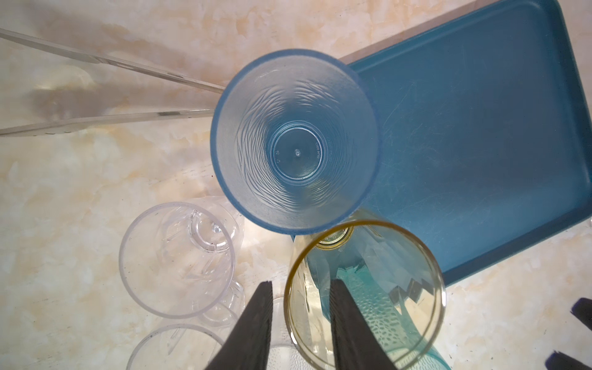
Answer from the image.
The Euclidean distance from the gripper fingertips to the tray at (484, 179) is 28 cm.
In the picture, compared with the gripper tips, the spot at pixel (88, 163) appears higher.
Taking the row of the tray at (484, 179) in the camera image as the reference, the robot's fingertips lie below it.
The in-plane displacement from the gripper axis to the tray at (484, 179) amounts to 23 cm to the right and 3 cm down.
